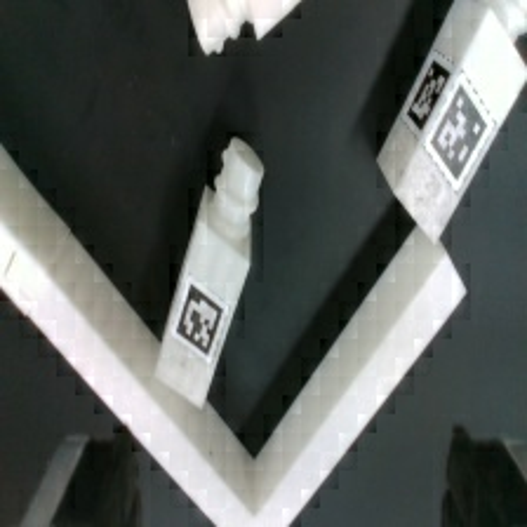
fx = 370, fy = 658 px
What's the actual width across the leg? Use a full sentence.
The width of the leg is 3.1 centimetres.
